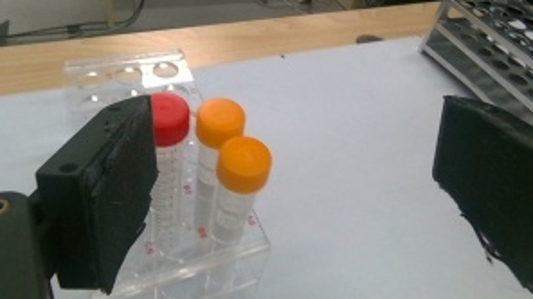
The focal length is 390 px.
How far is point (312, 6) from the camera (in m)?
1.96
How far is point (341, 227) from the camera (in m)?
0.27
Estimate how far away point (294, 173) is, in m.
0.30
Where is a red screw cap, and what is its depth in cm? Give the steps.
Position in the image: (170, 119)
Opposite edges: (171, 92), (171, 146)
Size in the image = 146 − 92 = 54 px
True size ≈ 2.2 cm
Depth = focal length × true size / size in the image = 390 × 2.2 / 54 = 15.9 cm
